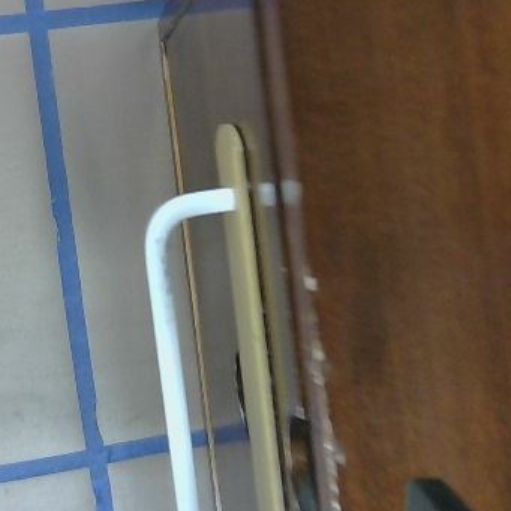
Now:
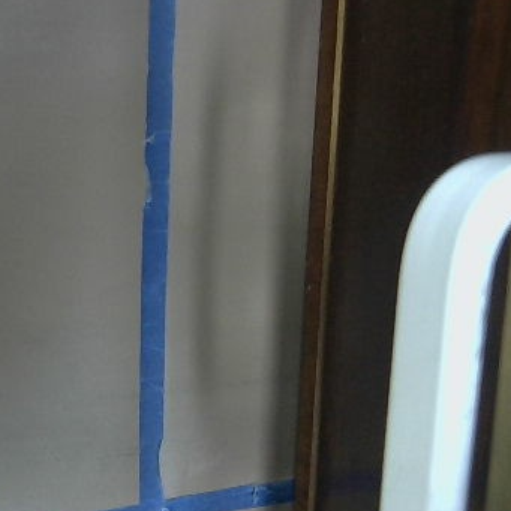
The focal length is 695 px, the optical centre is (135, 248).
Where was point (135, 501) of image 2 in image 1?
[83, 447]
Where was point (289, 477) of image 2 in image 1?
[198, 427]
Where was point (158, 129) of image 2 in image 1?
[58, 193]
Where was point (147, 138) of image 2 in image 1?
[51, 200]
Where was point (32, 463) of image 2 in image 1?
[5, 423]
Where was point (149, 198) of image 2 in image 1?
[59, 239]
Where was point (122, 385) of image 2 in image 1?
[60, 367]
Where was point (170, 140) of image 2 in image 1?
[68, 198]
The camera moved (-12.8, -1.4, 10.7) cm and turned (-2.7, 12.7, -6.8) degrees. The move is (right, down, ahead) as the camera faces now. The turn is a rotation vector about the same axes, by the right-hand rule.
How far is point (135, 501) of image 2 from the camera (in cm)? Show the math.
Match in image 1: (83, 447)
Lens distortion: small
Corrected for the turn = (83, 447) rotated by (2.7, -12.7, 6.8) degrees = (-98, 403)
Parallax in x = -98 - 135 = -233 px
Pixels from centre = -98 - 135 = -233 px
Depth = (focal length * move right - pixels from centre * move ahead) / parallax = (695 * (-12.8) - (-233) * 10.7) / (-233) = (-8896 - (-2493.1)) / (-233) = -6402.9 / (-233) = 27.5 cm
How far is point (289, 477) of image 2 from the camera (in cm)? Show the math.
Match in image 1: (198, 427)
Lens distortion: small
Corrected for the turn = (198, 427) rotated by (2.7, -12.7, 6.8) degrees = (24, 391)
Parallax in x = 24 - 289 = -265 px
Pixels from centre = 24 - 135 = -111 px
Depth = (focal length * move right - pixels from centre * move ahead) / parallax = (695 * (-12.8) - (-111) * 10.7) / (-265) = (-8896 - (-1187.7)) / (-265) = -7708.3 / (-265) = 29.1 cm
